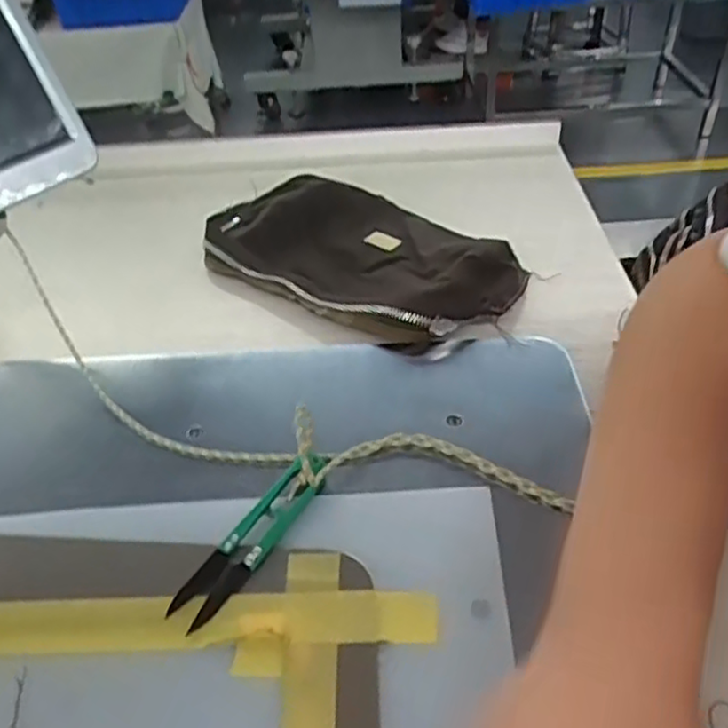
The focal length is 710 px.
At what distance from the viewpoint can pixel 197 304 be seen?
0.544 m

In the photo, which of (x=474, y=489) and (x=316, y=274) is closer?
(x=474, y=489)

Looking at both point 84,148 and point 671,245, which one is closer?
point 84,148

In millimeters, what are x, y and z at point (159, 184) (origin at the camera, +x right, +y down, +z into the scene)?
(-195, -172, 674)

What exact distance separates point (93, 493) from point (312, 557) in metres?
0.127

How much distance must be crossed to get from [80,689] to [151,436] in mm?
144

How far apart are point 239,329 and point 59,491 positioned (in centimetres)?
17.5

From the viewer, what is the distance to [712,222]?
2.347ft

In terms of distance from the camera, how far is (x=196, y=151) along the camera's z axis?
2.369 ft

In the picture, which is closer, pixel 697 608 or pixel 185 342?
pixel 697 608

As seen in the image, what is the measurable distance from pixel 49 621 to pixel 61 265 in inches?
14.22

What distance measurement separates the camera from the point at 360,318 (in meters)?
0.469

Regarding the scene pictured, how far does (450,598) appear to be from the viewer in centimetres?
32.5

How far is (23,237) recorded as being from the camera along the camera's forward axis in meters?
0.623

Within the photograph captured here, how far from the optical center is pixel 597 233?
0.601 m

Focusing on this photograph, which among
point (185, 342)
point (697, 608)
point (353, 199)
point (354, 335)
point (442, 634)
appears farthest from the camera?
point (353, 199)

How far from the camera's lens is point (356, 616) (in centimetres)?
31.5

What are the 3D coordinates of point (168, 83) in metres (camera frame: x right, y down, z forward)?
(-0.613, -0.877, 2.214)

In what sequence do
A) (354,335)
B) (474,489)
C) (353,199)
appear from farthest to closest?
(353,199)
(354,335)
(474,489)

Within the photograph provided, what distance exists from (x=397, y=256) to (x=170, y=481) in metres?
0.258

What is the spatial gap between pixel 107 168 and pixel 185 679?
57.9 cm

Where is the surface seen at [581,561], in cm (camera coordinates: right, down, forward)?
(9.1, 8.3, 29.8)

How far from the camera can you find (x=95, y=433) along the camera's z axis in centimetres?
41.1
